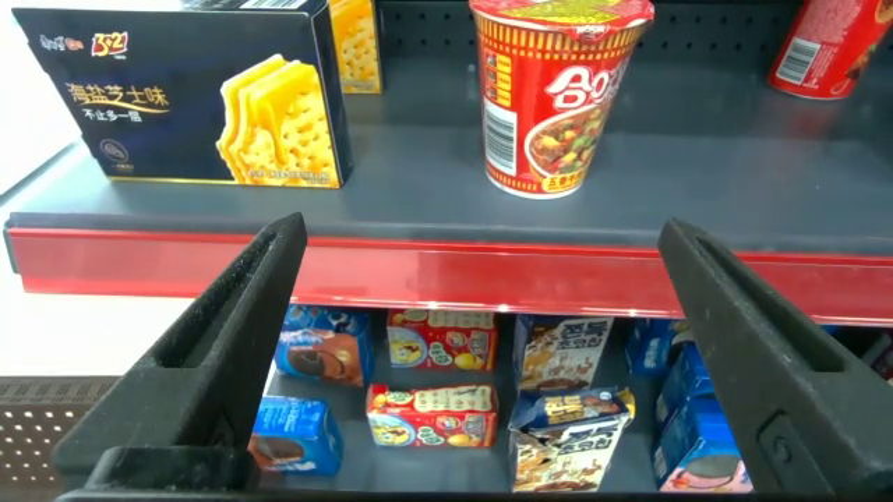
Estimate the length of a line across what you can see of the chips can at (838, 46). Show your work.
True span ≈ 5.9 cm
Opposite edges: (795, 25), (867, 60)
Span in pixels = √((867 - 795)² + (60 - 25)²) = 80 px
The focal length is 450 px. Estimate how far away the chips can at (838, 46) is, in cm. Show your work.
Depth = focal length · true span / span in pixels = 450 · 5.9 / 80 = 33.2 cm
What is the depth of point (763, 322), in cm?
8.7
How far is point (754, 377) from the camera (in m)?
0.085
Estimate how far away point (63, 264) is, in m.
0.247
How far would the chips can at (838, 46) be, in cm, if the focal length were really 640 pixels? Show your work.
Depth = focal length · true span / span in pixels = 640 · 5.9 / 80 = 47.2 cm
